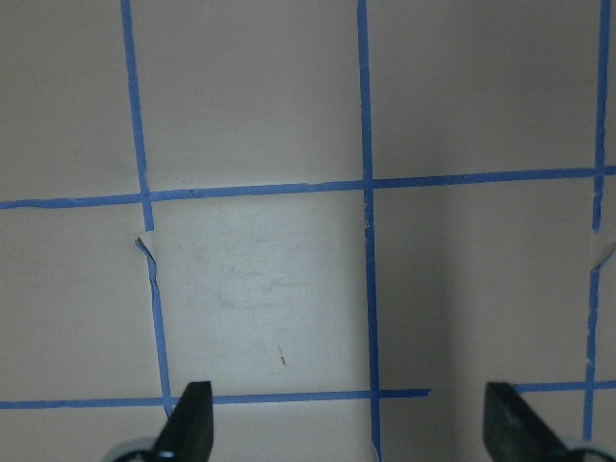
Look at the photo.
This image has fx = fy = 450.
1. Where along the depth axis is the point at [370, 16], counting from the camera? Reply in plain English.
44.7 cm or so.
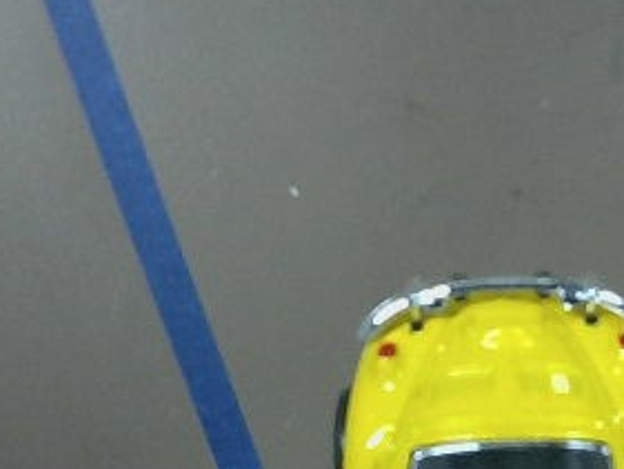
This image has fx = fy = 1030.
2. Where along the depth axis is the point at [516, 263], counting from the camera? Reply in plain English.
23.7 cm or so.
